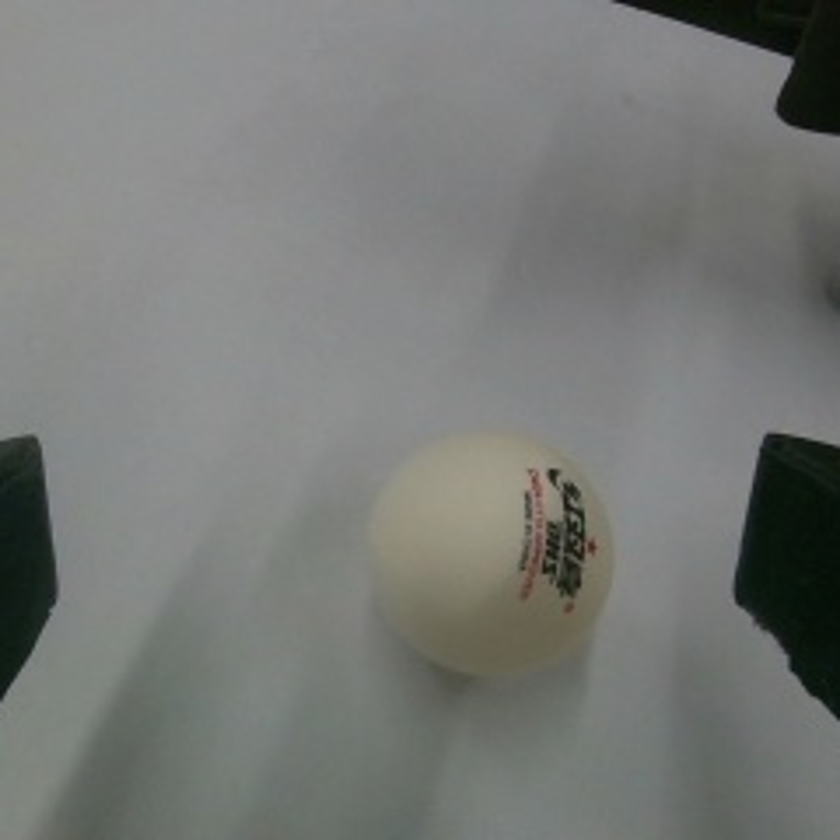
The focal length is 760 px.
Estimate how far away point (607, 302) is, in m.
0.209
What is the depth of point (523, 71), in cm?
28.6
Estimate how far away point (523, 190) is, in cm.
23.7
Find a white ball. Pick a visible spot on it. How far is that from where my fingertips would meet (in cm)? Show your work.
Where the fingertips would meet: pixel (379, 471), depth ≈ 11.4 cm
White ball: pixel (491, 544), depth ≈ 11.0 cm
Ahead = object depth - fingertip depth = 11.0 - 11.4 = -0.4 cm
Right of the fingertips ≈ 1.6 cm
Down from the fingertips ≈ 1.0 cm
Straight-line distance = √(ahead² + right² + down²) = √((-0.4)² + 1.6² + 1.0²) = 1.9 cm
